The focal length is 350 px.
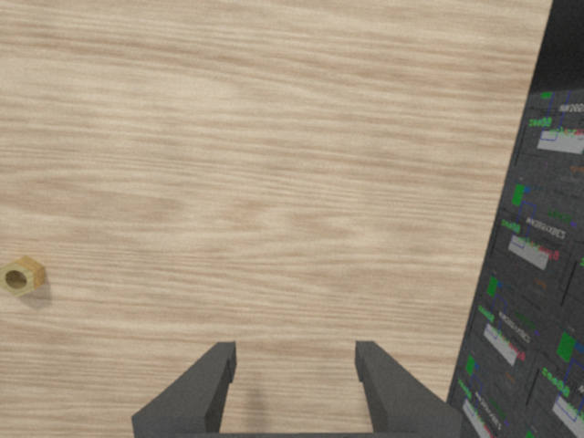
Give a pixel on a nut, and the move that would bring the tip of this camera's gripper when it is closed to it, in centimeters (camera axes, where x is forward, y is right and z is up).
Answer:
[16, 282], offset (2.0, -16.4, 3.4)

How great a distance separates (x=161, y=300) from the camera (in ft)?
0.706

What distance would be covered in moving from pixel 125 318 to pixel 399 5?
0.236 metres

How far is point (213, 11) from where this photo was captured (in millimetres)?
170

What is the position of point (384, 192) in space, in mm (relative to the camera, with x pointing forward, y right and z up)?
(199, 53, 15)

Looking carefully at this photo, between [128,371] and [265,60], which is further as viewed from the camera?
[128,371]

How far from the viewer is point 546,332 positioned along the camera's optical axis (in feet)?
1.882

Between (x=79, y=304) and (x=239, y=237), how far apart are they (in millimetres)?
110

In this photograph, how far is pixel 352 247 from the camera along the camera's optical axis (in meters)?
0.208

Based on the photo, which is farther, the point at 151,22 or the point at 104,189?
the point at 104,189

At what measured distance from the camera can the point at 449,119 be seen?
18.8 cm

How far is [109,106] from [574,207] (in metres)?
0.644

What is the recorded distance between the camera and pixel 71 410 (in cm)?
23.8

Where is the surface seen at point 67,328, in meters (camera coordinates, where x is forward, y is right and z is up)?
(0.219, -0.142, -0.069)

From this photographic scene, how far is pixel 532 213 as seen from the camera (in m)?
0.625

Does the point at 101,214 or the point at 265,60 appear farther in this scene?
the point at 101,214

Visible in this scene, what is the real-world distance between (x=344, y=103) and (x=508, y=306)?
2.177 feet

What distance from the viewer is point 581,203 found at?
526 mm
